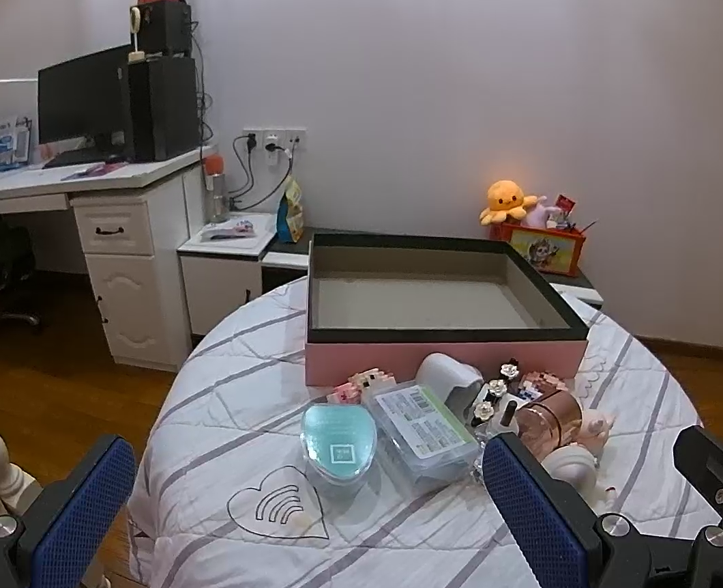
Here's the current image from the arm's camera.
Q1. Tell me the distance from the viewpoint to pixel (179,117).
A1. 1.305 m.

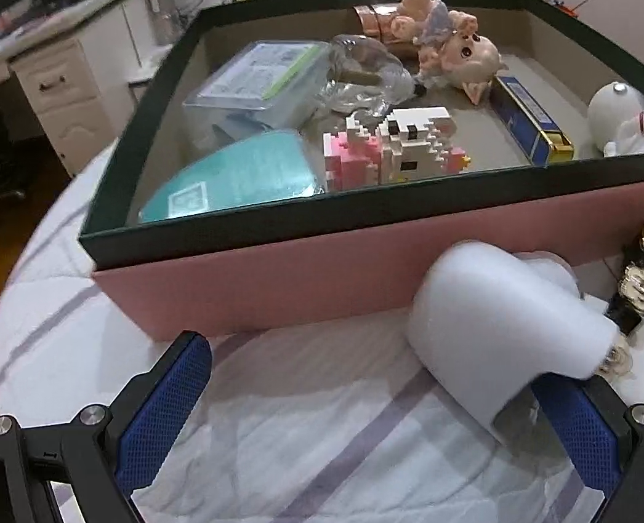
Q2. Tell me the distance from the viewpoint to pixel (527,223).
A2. 0.108 m.

